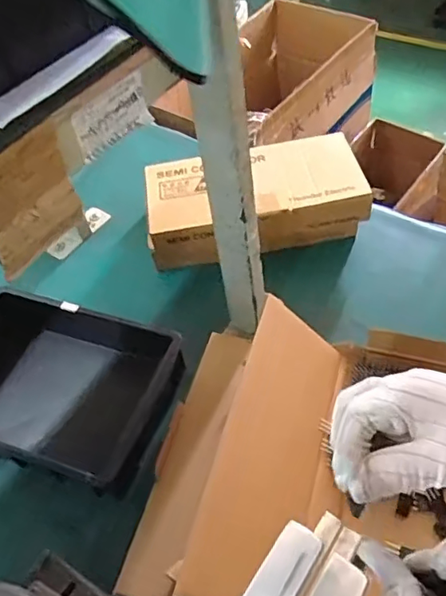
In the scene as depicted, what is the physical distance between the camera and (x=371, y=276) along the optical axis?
0.856 meters

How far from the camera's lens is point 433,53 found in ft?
8.250

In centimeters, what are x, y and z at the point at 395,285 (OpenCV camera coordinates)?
(26.9, -2.0, 84.7)

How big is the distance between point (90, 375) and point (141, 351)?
7.8 cm

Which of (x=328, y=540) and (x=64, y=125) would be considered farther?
(x=64, y=125)

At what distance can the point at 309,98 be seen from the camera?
1456mm

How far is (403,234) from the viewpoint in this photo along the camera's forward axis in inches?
34.64

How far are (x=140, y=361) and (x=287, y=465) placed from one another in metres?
0.273

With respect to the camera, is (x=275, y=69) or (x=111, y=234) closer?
(x=111, y=234)

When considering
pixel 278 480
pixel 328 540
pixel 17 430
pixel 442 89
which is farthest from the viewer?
pixel 442 89

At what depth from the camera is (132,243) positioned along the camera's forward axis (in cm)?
100.9

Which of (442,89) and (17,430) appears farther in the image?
(442,89)

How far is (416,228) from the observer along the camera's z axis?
886mm

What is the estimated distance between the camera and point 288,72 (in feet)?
6.218

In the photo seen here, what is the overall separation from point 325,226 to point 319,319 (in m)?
0.143

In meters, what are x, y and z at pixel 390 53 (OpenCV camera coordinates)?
(0.763, -1.110, 2.398)

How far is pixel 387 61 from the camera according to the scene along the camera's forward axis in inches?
93.27

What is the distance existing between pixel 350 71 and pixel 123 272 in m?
0.989

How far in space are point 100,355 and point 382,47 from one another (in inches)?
85.16

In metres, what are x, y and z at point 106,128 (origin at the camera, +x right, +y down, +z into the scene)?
(-0.098, -0.144, 0.465)

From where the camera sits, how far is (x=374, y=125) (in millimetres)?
1777

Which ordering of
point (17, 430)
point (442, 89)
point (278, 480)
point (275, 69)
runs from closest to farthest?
1. point (278, 480)
2. point (17, 430)
3. point (275, 69)
4. point (442, 89)

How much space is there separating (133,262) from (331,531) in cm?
72.5
